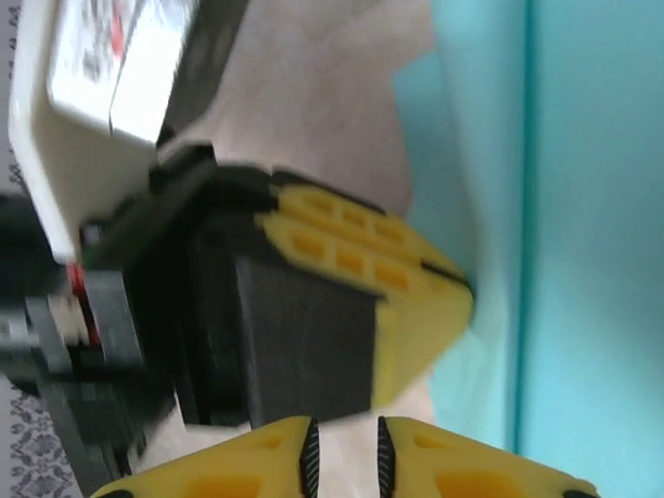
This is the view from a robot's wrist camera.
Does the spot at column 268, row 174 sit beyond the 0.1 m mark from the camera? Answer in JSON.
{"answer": true}
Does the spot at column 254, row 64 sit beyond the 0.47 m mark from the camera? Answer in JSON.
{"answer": false}
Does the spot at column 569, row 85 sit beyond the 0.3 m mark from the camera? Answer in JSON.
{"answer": false}
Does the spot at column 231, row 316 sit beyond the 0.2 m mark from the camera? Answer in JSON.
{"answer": false}
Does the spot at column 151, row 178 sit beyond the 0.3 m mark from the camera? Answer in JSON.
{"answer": false}
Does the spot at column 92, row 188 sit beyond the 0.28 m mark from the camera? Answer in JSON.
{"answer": false}
